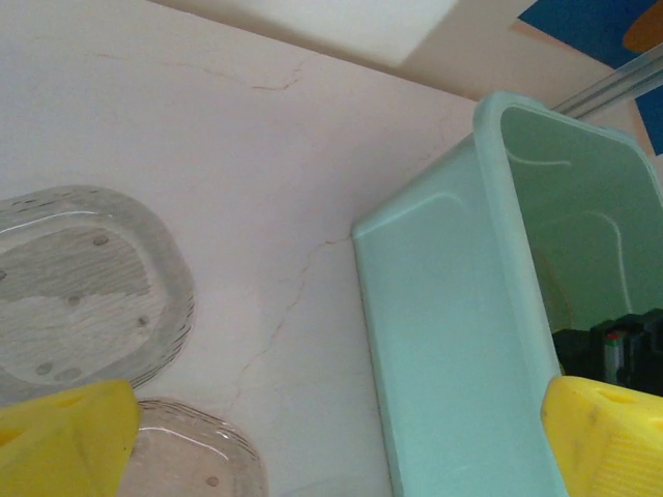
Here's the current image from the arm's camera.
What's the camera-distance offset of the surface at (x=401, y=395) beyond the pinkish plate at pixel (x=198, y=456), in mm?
59

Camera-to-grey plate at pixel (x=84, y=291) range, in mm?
277

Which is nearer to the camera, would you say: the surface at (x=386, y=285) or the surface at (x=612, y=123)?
surface at (x=386, y=285)

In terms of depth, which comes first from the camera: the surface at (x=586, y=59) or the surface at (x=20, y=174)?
surface at (x=20, y=174)

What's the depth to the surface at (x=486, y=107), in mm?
261

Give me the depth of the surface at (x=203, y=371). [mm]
303

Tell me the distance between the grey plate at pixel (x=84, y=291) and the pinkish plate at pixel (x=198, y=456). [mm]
140

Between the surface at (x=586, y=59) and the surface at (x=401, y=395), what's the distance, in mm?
550

